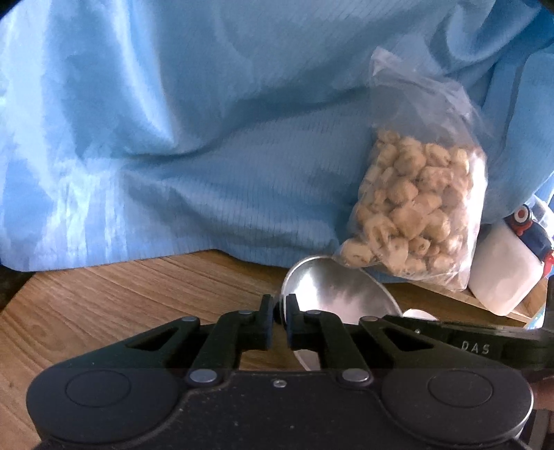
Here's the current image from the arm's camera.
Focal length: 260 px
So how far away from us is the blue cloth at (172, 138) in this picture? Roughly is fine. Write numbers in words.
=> nine inches
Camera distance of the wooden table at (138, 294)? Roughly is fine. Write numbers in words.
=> eight inches
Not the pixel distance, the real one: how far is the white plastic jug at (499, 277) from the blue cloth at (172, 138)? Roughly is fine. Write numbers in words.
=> sixteen inches
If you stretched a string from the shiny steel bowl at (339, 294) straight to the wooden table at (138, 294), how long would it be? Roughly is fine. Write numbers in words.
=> seven inches
